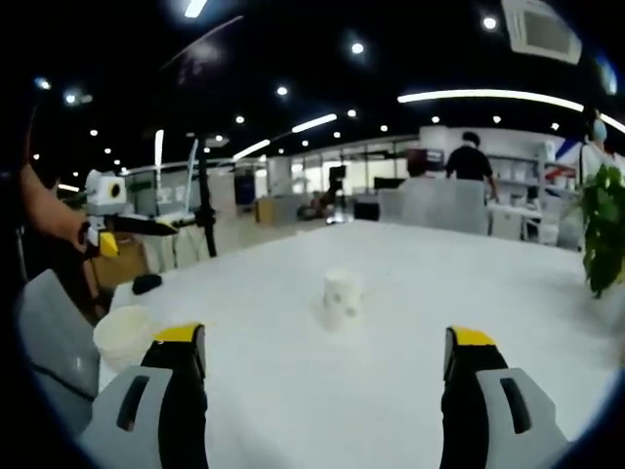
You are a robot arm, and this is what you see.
What's the camera's distance to the spot at pixel (252,143) in centimeters?
Depth: 534.5 centimeters.
Based on this photo, what's the distance between the spot at pixel (309,108) and the spot at pixel (278,409) in centimeters?
Roughly 475.4 centimeters in a straight line.
Compute the depth of the spot at pixel (406,197) in camera coordinates. I need it in centimeters.
103.8 centimeters from the camera.
Quick sanity check: the spot at pixel (278,409) more than 7 centimeters out from the camera? Answer yes or no.
Yes
Straight-line distance, the spot at pixel (392,214) to the spot at pixel (320,321) in centimeters?
Around 193.6 centimeters.
Is the gap between the camera and the spot at pixel (309,108) smaller than 600 centimeters? Answer yes or no.
Yes
Depth of the spot at pixel (392,214) from the viewer in centimeters?
Depth: 206.2 centimeters.
